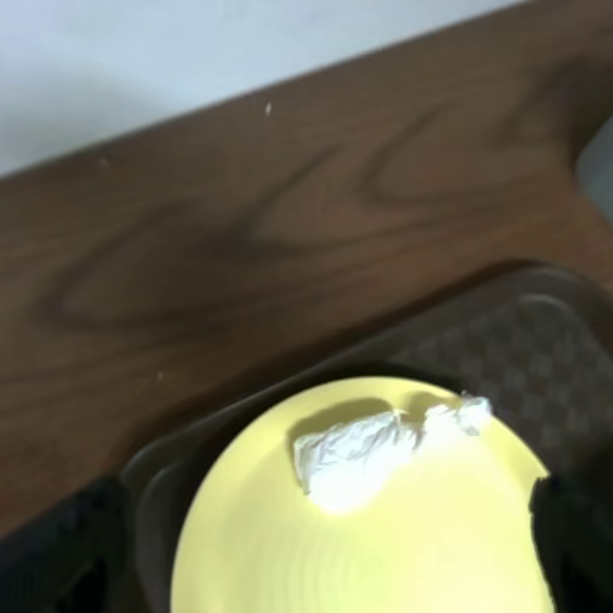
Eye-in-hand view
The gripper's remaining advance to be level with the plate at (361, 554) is 11.3 cm.
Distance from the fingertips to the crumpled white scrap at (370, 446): 17.2 cm.
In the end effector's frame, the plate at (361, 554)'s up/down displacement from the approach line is 14.8 cm down.
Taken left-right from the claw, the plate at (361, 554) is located 1.5 cm right.
